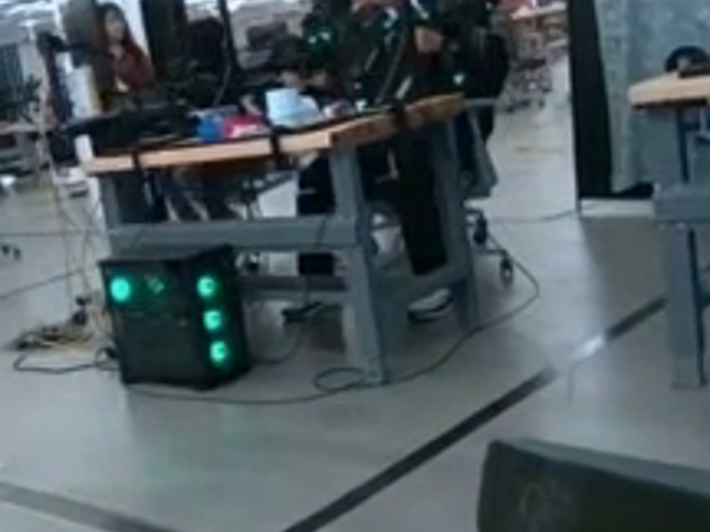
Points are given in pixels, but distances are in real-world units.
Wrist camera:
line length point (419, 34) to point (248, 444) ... 1.47 m.
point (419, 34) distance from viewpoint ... 3.68 m.
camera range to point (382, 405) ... 3.34 m.
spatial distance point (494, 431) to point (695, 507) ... 2.99 m.
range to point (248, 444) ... 3.15 m.
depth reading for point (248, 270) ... 4.01 m.
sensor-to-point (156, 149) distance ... 3.71 m.
